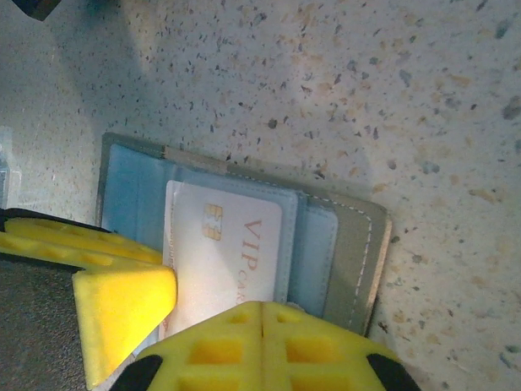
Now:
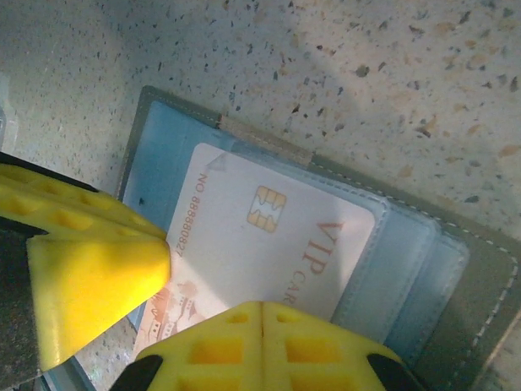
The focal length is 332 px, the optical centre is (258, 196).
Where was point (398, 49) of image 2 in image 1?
[295, 105]
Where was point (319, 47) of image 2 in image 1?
[240, 104]
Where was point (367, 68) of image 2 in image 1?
[276, 121]
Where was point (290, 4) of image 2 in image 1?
[217, 67]
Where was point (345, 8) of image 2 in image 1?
[256, 70]
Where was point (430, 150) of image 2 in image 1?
[325, 189]
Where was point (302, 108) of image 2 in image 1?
[233, 156]
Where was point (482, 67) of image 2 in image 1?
[353, 120]
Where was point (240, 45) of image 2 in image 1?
[184, 102]
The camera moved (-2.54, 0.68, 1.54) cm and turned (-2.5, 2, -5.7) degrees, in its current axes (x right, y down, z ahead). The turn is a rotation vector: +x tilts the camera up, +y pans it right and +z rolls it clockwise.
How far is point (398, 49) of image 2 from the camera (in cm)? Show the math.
In image 1: (295, 105)
Lens distortion: small
Without the rotation = (295, 105) rotated by (2.5, -2, 5.7) degrees = (293, 93)
Shift in x = 293 − 398 = -105 px
Pixels from centre = 293 − 258 = 35 px
Depth = (focal length × move right − pixels from centre × move ahead) ÷ shift = (332 × (-2.54) − 35 × 1.54) ÷ (-105) = (-843.28 − 53.9) ÷ (-105) = -897.18 ÷ (-105) = 8.5 cm
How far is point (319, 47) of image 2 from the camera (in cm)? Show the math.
In image 1: (240, 104)
Lens distortion: small
Without the rotation = (240, 104) rotated by (2.5, -2, 5.7) degrees = (238, 86)
Shift in x = 238 − 319 = -81 px
Pixels from centre = 238 − 258 = -20 px
Depth = (focal length × move right − pixels from centre × move ahead) ÷ shift = (332 × (-2.54) − (-20) × 1.54) ÷ (-81) = (-843.28 − (-30.8)) ÷ (-81) = -812.48 ÷ (-81) = 10.0 cm
